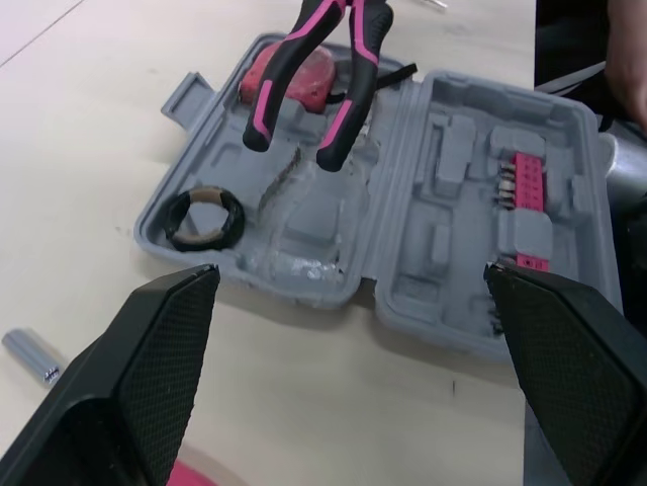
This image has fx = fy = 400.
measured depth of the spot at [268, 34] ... 29.1 cm
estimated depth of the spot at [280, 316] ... 21.8 cm
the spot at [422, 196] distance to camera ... 24.6 cm
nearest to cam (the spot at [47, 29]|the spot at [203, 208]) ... the spot at [203, 208]
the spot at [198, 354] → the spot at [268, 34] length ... 27.2 cm
